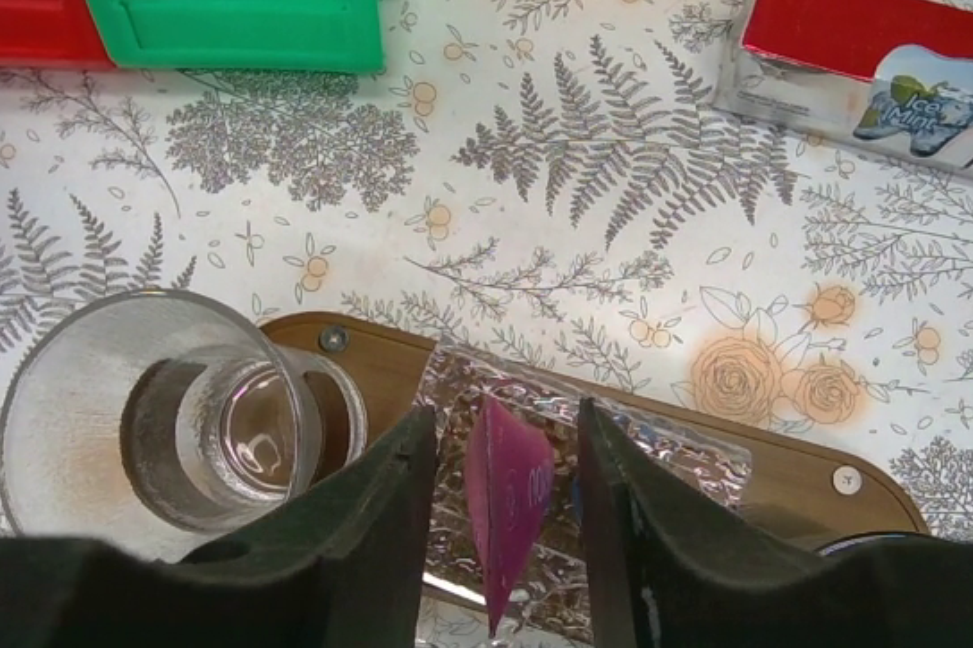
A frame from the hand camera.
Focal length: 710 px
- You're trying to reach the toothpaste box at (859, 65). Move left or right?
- right
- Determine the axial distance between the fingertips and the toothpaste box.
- about 180 mm
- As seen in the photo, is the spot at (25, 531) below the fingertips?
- yes
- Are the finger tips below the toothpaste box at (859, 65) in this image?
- yes
